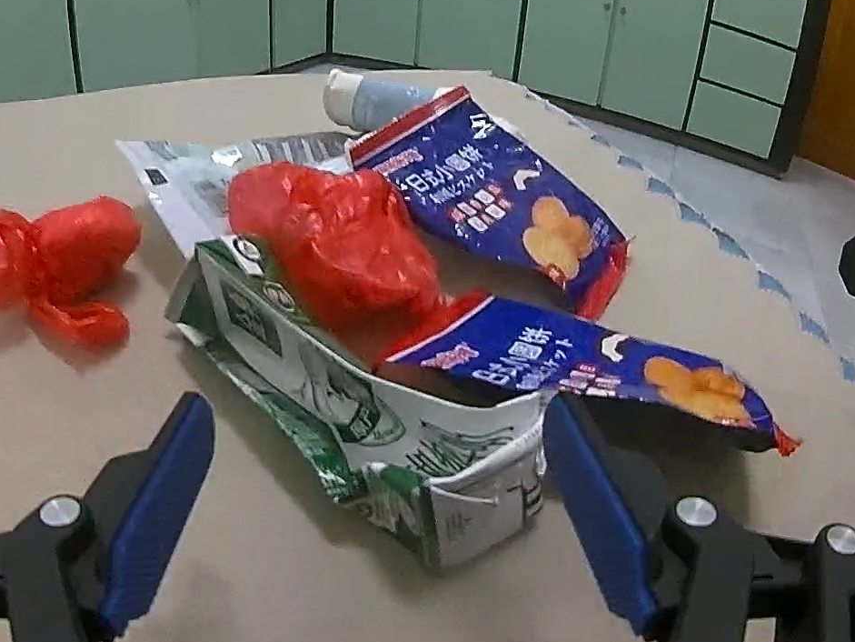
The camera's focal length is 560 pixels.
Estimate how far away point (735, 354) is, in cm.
21.2
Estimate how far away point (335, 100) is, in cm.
33.4
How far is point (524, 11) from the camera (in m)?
2.077
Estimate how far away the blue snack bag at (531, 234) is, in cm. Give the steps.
Real span ≈ 13.2 cm
Edges: (399, 119), (608, 302)
Span in the image = √((608 - 399)² + (302 - 119)²) = 278 px
Distance from the camera = focal length · real span / span in the image = 560 · 13.2 / 278 = 26.6 cm
